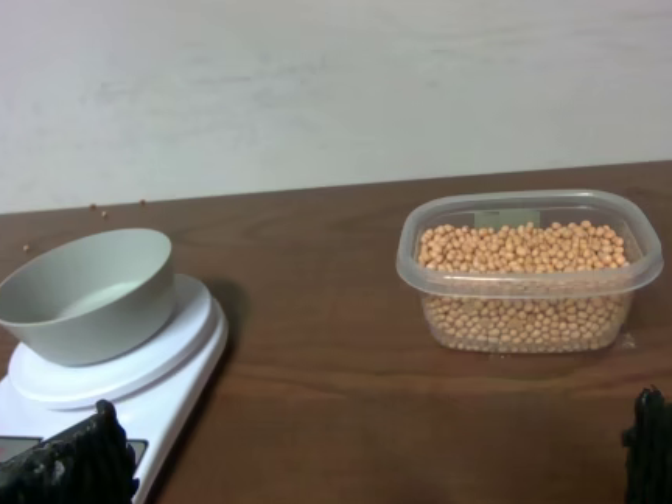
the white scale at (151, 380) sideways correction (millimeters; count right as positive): -141
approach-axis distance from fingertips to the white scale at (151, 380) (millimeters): 193
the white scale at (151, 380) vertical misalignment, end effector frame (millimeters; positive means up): -122
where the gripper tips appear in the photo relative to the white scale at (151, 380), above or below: below
